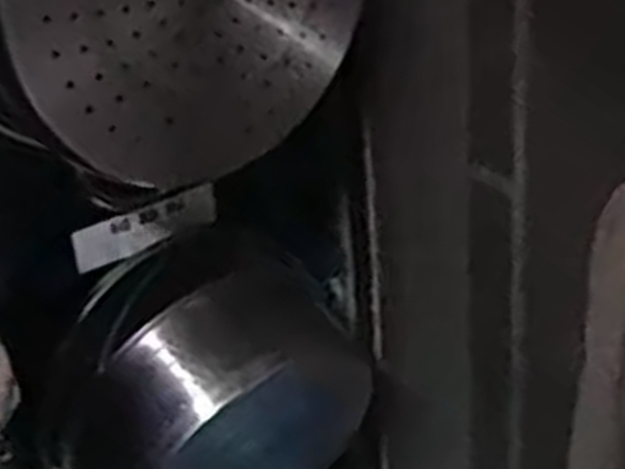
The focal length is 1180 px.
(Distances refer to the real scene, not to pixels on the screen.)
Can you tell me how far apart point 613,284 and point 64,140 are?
40.5 cm

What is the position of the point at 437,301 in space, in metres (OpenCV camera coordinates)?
(0.100, 0.054, 0.954)

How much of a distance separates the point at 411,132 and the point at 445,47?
71mm

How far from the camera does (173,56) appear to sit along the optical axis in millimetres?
633

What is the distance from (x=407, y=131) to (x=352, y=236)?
0.291 ft

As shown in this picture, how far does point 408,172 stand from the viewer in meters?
0.903

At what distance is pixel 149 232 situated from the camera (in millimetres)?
773

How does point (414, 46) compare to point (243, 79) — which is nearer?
point (243, 79)

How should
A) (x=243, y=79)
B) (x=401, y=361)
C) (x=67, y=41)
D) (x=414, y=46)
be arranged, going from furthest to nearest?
(x=401, y=361) → (x=414, y=46) → (x=243, y=79) → (x=67, y=41)

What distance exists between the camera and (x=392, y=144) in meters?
0.890

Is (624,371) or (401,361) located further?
(401,361)

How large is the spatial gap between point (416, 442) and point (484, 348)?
0.333ft

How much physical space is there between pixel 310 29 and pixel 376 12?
154 mm

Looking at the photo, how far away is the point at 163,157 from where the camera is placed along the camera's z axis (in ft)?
2.161

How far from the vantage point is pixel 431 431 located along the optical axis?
0.987m

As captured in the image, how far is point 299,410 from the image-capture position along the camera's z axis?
2.408ft

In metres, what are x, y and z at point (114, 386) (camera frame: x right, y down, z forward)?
(-0.118, 0.090, 0.699)

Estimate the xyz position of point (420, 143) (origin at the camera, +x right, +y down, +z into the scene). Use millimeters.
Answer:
(81, -68, 888)

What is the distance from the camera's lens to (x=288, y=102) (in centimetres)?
68.9

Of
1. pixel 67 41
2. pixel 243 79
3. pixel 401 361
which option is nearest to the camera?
pixel 67 41

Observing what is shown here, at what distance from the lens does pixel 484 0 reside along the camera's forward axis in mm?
829
